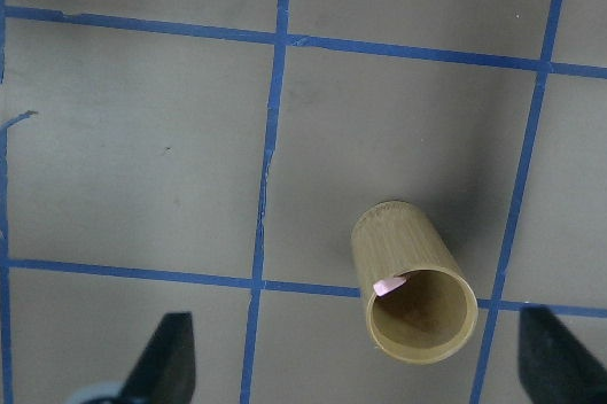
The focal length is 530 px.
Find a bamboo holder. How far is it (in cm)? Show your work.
Pixel: (421, 323)
Edge pixels: (363, 215), (447, 356)
Apparent span = sqrt((447 - 363)^2 + (356 - 215)^2) = 164 px
Physical span: about 14.0 cm
Distance = focal length * physical span / apparent span = 530 * 14.0 / 164 = 45.2 cm
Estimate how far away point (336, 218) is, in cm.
50.6
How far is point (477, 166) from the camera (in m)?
0.497
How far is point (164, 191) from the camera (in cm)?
49.9
